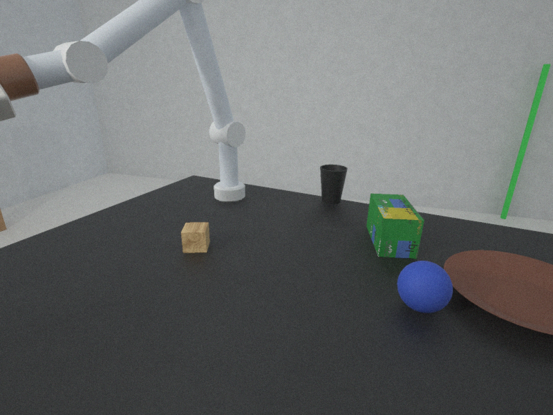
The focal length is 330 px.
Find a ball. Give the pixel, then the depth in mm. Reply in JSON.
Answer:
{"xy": [424, 286], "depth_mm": 409}

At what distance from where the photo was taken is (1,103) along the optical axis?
0.434 metres

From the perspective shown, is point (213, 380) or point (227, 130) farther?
point (227, 130)

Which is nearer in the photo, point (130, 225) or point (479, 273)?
point (479, 273)

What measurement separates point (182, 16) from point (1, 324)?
58.1 centimetres

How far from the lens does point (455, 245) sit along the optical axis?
620mm

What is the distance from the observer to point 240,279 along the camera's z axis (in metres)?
0.506

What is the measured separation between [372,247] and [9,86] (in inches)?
23.81

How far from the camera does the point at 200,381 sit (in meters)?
0.336

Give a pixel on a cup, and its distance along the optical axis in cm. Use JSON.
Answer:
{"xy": [332, 182], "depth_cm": 78.8}

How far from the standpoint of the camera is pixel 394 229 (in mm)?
556

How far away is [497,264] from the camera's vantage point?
53.5 cm

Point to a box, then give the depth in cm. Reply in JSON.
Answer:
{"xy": [394, 226], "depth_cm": 55.4}

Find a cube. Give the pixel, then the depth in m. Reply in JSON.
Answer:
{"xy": [195, 237], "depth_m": 0.569}

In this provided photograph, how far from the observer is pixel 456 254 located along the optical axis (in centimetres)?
53.8

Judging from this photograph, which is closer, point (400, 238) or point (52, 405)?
point (52, 405)

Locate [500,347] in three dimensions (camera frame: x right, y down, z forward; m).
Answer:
(0.259, 0.162, 0.385)

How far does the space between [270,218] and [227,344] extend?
1.208ft

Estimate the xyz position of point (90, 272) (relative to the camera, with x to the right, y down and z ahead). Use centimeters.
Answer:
(-28.9, 10.2, 51.7)

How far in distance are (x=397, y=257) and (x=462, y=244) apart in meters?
0.150

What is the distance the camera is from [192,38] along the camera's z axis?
65.6 centimetres
